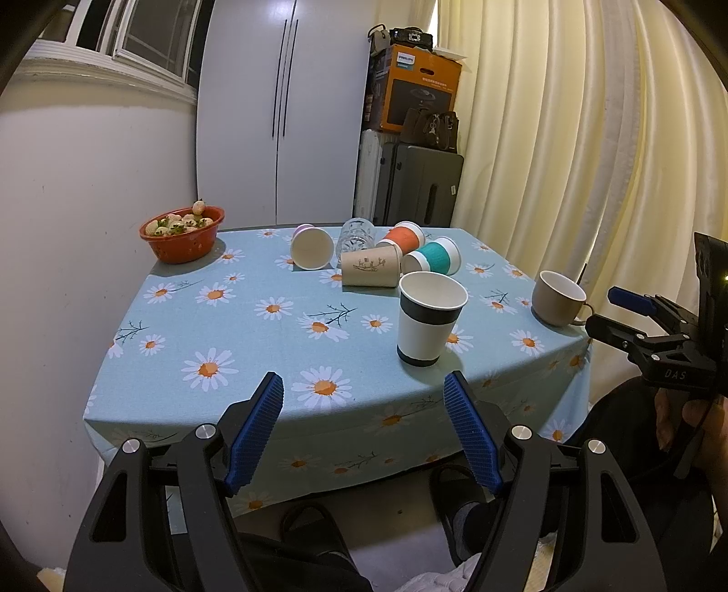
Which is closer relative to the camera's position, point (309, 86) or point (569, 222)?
point (569, 222)

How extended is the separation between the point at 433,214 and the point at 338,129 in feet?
2.63

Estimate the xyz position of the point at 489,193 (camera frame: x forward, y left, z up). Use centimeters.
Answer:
(118.6, -59.7, 53.7)

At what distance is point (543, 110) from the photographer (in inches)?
30.14

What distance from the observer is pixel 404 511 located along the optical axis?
504mm

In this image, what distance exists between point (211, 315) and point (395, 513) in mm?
550

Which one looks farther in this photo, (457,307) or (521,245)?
(521,245)

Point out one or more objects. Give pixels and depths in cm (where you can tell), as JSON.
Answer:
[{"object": "daisy tablecloth", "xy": [228, 328], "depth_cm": 33.4}, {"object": "black band", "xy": [430, 319]}, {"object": "brown paper cup", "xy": [371, 269], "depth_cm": 42.2}, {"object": "orange-sleeved cup", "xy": [403, 237], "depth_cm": 51.1}, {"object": "clear glass", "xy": [355, 237]}, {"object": "pink-banded cup", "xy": [312, 247], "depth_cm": 46.7}]

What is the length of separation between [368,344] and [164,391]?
9.81 inches

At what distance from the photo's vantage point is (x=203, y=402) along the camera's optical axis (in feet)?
0.78

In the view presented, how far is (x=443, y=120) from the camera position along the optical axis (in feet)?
3.93

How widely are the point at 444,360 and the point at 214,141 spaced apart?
1.72 m

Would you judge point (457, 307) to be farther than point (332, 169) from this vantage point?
No

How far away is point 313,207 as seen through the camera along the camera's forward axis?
5.716 ft

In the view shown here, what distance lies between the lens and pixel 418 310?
272 millimetres

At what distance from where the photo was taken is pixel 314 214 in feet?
5.82

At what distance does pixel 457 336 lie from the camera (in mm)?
378

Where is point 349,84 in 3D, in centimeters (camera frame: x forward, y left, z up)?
(132.0, 10.2, 134.5)
